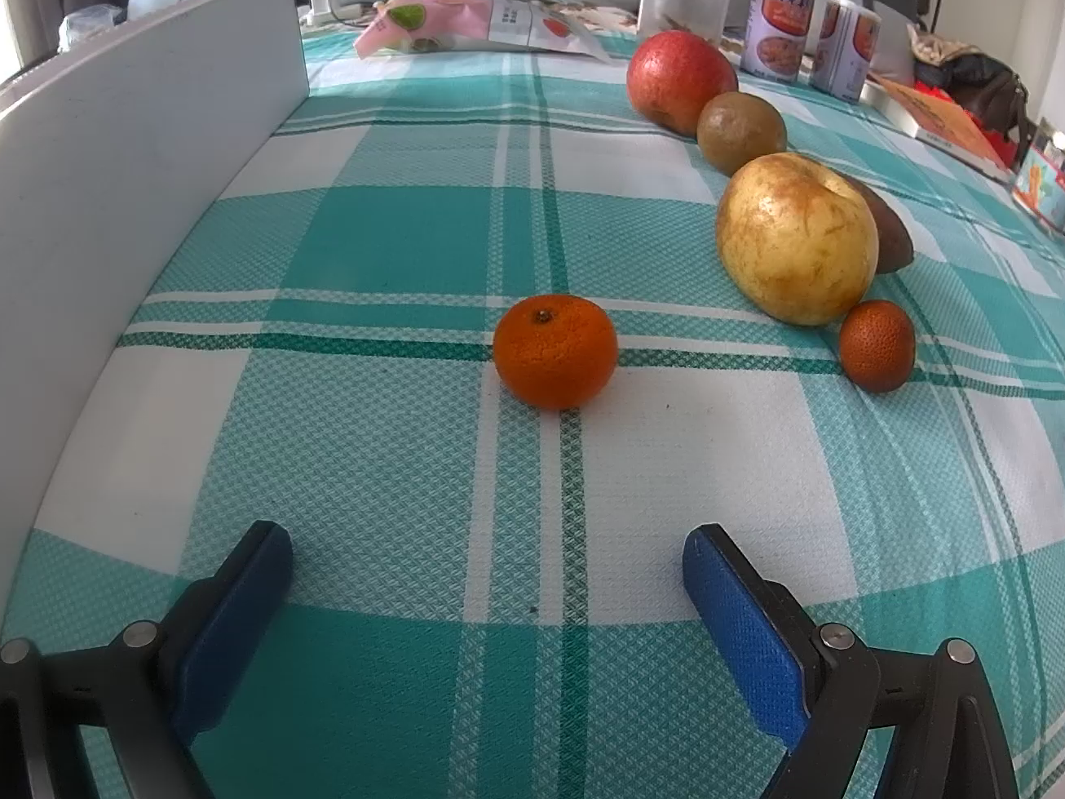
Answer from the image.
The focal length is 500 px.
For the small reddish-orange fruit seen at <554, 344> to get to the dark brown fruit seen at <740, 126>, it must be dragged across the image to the right.
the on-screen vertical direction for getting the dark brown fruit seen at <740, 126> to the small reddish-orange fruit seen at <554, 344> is down
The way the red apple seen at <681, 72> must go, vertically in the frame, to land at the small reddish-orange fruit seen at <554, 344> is down.
